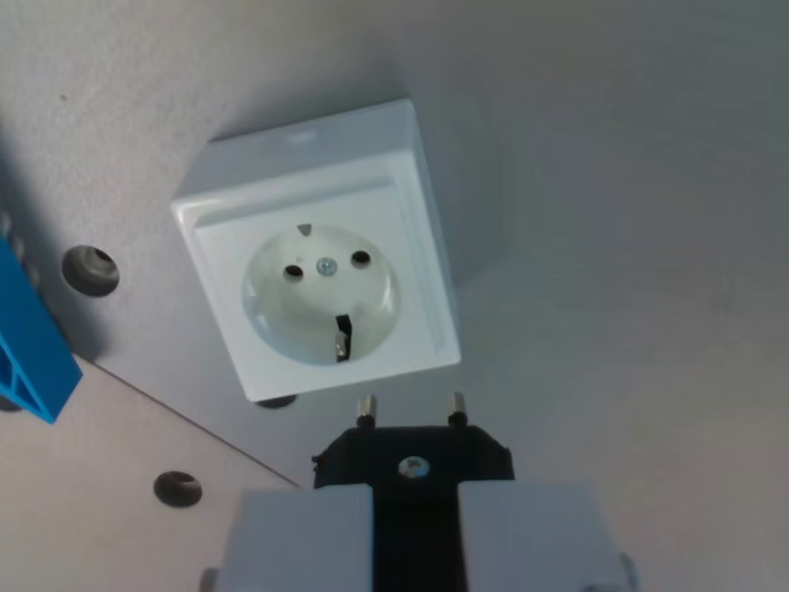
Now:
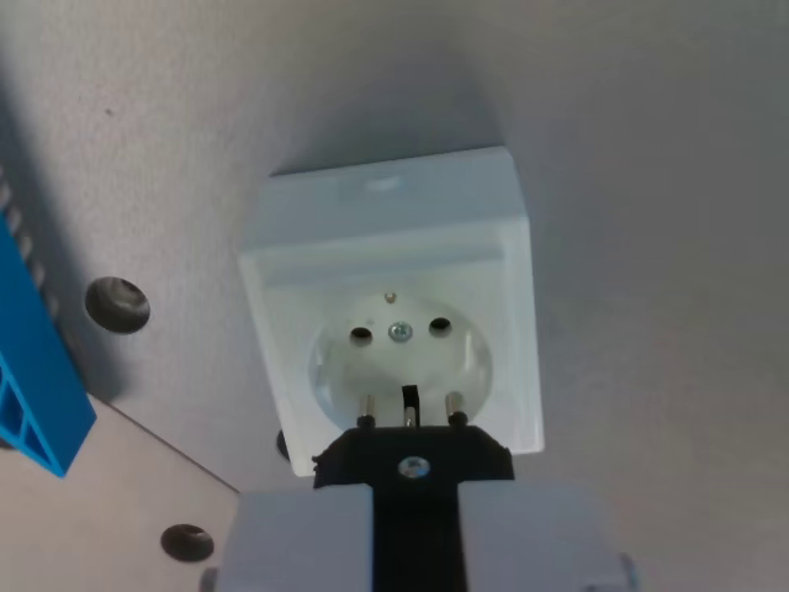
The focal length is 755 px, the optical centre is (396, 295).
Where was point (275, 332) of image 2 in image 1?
[209, 269]
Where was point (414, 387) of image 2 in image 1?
[346, 317]
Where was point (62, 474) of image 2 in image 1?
[52, 420]
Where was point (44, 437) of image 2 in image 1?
[33, 386]
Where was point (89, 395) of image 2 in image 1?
[74, 355]
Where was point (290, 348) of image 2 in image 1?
[224, 282]
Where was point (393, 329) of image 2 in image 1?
[321, 265]
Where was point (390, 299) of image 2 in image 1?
[304, 231]
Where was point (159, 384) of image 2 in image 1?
[135, 341]
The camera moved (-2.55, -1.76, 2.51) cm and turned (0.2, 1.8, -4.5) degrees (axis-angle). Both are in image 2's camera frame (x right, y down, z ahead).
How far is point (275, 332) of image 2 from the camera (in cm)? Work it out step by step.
Match in image 1: (209, 269)
Lens distortion: small
Corrected for the turn = (209, 269) rotated by (-0.2, -1.8, 4.5) degrees = (186, 256)
Shift in x = 186 − 275 = -89 px
Pixels from centre = 186 − 396 = -210 px
Depth = (focal length × move right − pixels from centre × move ahead) ÷ shift = (755 × (-2.55) − (-210) × 2.51) ÷ (-89) = (-1925.25 − (-527.1)) ÷ (-89) = -1398.15 ÷ (-89) = 15.7 cm
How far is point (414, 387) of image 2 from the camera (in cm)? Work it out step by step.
Match in image 1: (346, 317)
Lens distortion: small
Corrected for the turn = (346, 317) rotated by (-0.2, -1.8, 4.5) degrees = (320, 315)
Shift in x = 320 − 414 = -94 px
Pixels from centre = 320 − 396 = -76 px
Depth = (focal length × move right − pixels from centre × move ahead) ÷ shift = (755 × (-2.55) − (-76) × 2.51) ÷ (-94) = (-1925.25 − (-190.76)) ÷ (-94) = -1734.49 ÷ (-94) = 18.5 cm
